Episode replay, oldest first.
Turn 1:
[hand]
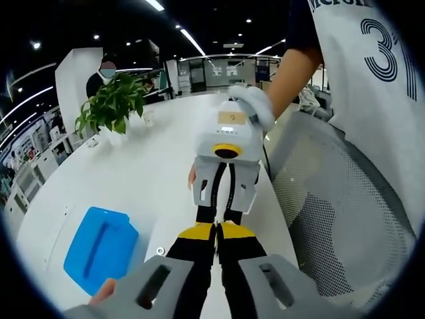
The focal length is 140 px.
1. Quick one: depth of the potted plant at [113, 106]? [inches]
It's 16 in away.
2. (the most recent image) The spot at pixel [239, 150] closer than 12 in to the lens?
Yep
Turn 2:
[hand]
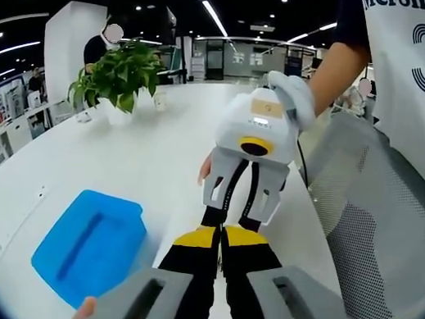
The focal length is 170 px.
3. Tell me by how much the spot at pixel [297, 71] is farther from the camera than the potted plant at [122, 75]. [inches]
Approximately 171 in.
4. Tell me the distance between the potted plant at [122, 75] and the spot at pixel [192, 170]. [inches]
~15 in
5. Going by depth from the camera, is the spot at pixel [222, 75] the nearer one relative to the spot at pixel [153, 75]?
Nope
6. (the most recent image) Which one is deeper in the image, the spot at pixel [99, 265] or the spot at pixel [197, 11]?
The spot at pixel [197, 11], by depth.
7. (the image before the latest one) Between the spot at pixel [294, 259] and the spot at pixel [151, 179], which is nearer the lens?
The spot at pixel [294, 259], I think.
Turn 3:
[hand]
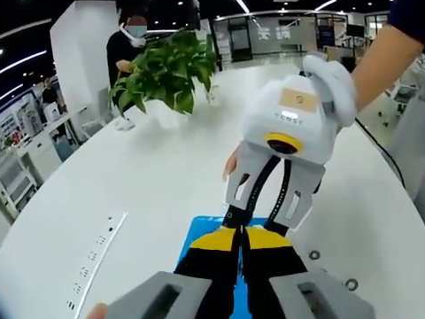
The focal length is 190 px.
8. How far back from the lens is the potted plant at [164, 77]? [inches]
20 in, roughly.
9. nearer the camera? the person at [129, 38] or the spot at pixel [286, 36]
That would be the person at [129, 38].
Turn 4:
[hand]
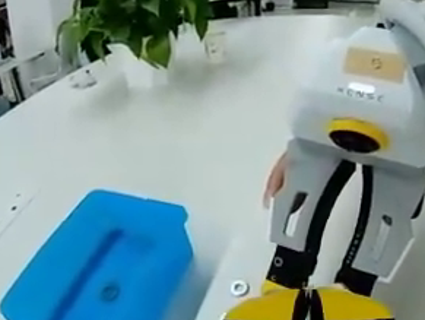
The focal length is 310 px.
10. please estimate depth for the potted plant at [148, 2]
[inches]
It's about 21 in away.
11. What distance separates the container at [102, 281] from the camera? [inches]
11 in or so.
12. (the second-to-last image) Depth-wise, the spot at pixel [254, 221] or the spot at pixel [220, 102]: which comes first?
the spot at pixel [254, 221]
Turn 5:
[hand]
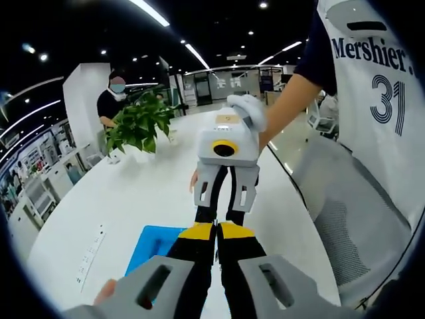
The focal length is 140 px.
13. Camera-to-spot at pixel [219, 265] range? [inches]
The depth is 8 in.
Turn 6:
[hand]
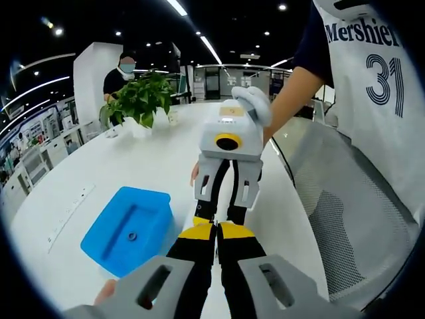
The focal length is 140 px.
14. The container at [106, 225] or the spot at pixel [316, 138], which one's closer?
The container at [106, 225] is nearer the lens.
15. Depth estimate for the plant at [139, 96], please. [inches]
19 in, roughly.
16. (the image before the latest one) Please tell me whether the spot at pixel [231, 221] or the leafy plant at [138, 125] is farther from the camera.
The leafy plant at [138, 125] is the more distant one.
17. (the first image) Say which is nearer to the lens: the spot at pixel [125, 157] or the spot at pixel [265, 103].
The spot at pixel [265, 103] sits closer.
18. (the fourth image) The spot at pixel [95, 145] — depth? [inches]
Its depth is about 21 in.
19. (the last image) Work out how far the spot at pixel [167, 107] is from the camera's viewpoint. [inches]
Depth: 25 in.
